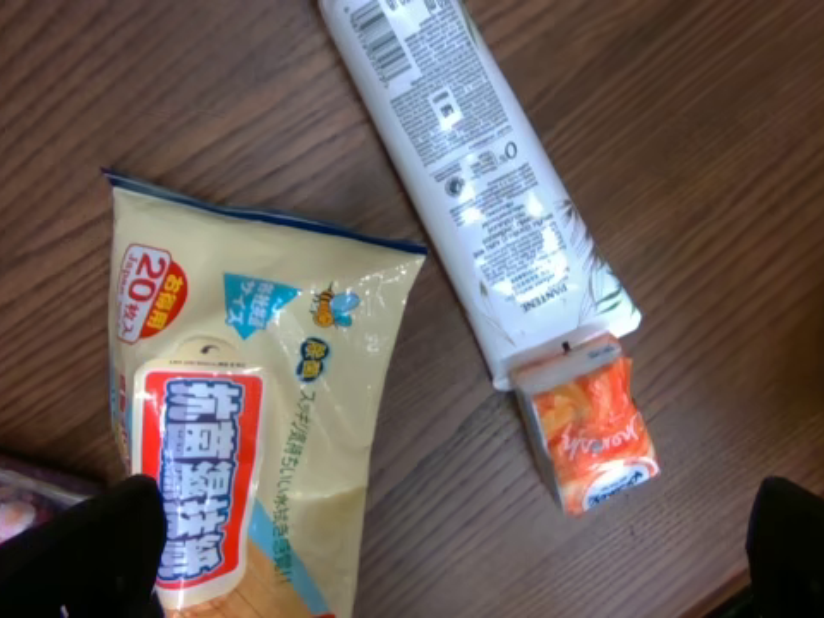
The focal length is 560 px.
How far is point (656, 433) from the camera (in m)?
0.29
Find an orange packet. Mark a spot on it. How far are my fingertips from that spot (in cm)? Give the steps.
Where the fingertips would meet: pixel (440, 507), depth: about 9.5 cm
Orange packet: pixel (584, 419), depth: about 24.5 cm
Forward = object depth - fingertip depth = 24.5 - 9.5 = 15.0 cm
Right of the fingertips: about 6.2 cm
Down from the fingertips: about 1.4 cm
Straight-line distance = sqrt(forward^2 + right^2 + down^2) = sqrt(15.0^2 + 6.2^2 + 1.4^2) = 16.3 cm
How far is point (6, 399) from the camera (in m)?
0.25
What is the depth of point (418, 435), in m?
0.27
